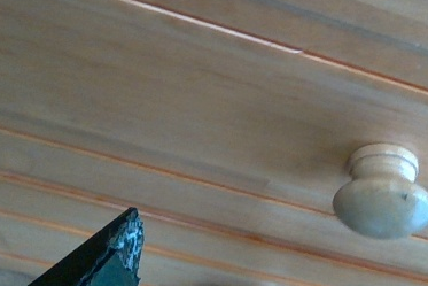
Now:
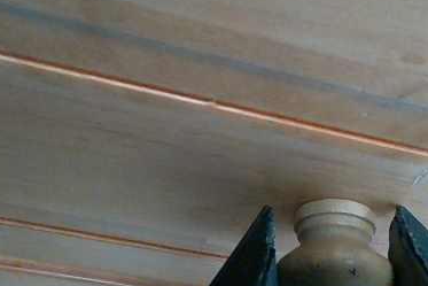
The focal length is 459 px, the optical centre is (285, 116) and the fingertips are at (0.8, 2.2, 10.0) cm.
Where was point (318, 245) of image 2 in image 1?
[375, 177]
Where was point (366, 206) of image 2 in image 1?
[410, 150]
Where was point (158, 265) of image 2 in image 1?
[220, 206]
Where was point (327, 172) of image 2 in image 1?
[381, 118]
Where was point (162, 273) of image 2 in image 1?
[221, 215]
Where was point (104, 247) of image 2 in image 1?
[178, 185]
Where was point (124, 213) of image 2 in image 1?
[204, 152]
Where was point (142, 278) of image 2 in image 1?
[202, 219]
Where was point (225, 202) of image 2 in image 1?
[293, 144]
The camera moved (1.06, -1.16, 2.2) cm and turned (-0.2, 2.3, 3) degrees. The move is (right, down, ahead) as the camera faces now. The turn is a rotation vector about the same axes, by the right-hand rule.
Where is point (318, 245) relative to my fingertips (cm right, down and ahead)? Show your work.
Same point in image 1: (375, 177)
Lens distortion: small
With the camera's turn undone = (375, 177) rotated by (0.2, -2.3, -3) degrees = (359, 171)
Parallax in y = 171 − 245 = -74 px
Pixels from centre = 171 − 116 = 55 px
Depth = (focal length × move down − pixels from centre × move ahead) / parallax = (459 × (-1.16) − 55 × 2.2) / (-74) = (-532.44 − 121) / (-74) = -653.44 / (-74) = 8.8 cm
Right of the camera = (x − centre x) × depth / focal length = (318 − 285) × 8.8 / 459 = 0.6 cm
Down from the camera = (y − centre y) × depth / focal length = (245 − 116) × 8.8 / 459 = 2.5 cm
Offset = (right, down, depth) − fingertips = (0.6, 2.5, 8.8) − (0.8, 2.2, 10.0) = (-0.2, 0.3, -1.2) cm
Would the fingertips close on that exact spot? yes
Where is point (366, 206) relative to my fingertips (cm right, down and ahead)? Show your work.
Same point in image 1: (410, 150)
Lens distortion: small
With the camera's turn undone = (410, 150) rotated by (0.2, -2.3, -3) degrees = (392, 142)
Parallax in y = 142 − 206 = -64 px
Pixels from centre = 142 − 116 = 26 px
Depth = (focal length × move down − pixels from centre × move ahead) / parallax = (459 × (-1.16) − 26 × 2.2) / (-64) = (-532.44 − 57.2) / (-64) = -589.64 / (-64) = 9.2 cm
Right of the camera = (x − centre x) × depth / focal length = (366 − 285) × 9.2 / 459 = 1.6 cm
Down from the camera = (y − centre y) × depth / focal length = (206 − 116) × 9.2 / 459 = 1.8 cm
Offset = (right, down, depth) − fingertips = (1.6, 1.8, 9.2) − (0.8, 2.2, 10.0) = (0.8, -0.4, -0.8) cm
Would the fingertips close on that exact spot? yes
